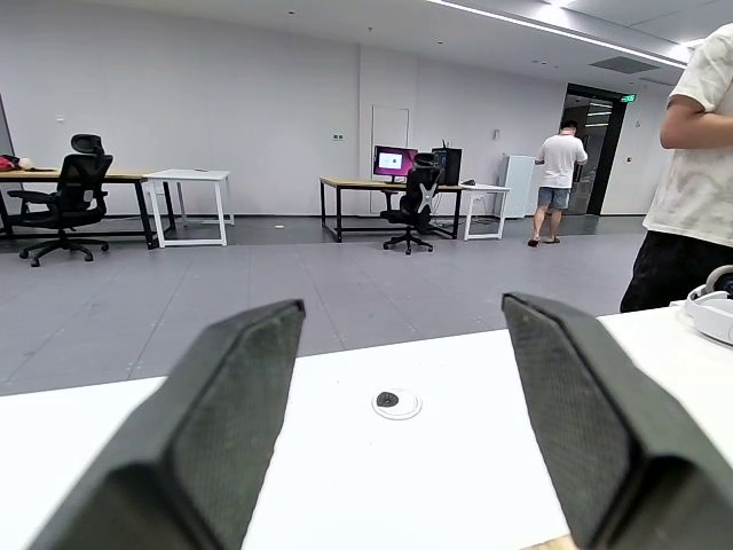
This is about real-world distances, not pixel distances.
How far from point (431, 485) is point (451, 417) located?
0.105 meters

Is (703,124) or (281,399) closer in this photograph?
(281,399)

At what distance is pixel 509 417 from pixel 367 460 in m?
0.193

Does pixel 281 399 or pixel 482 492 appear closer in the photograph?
pixel 281 399

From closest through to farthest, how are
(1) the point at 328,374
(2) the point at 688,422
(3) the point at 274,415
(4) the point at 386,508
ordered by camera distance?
(2) the point at 688,422 < (3) the point at 274,415 < (4) the point at 386,508 < (1) the point at 328,374

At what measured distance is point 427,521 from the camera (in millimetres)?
302

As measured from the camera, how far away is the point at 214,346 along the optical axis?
0.067 m

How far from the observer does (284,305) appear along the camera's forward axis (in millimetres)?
91

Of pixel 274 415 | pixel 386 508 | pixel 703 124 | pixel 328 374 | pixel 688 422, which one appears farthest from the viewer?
pixel 703 124

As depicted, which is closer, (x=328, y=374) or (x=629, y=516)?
(x=629, y=516)

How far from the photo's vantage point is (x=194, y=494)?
0.055 m

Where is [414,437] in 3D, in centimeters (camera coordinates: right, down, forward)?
(3.8, 16.5, 39.4)

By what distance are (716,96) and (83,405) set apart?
1.444 metres

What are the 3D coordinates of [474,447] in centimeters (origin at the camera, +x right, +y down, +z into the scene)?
(10.5, 17.3, 38.8)

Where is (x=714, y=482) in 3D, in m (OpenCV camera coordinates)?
(0.043, 0.025, 0.044)

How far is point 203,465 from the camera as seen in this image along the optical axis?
0.057m

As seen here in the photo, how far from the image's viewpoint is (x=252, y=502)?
0.070m

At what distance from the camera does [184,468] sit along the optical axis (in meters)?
0.053

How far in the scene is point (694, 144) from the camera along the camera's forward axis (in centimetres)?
91.1

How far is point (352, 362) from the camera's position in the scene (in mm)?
518

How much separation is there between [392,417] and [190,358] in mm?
383

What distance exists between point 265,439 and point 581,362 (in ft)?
0.217

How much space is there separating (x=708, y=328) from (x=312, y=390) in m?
0.734
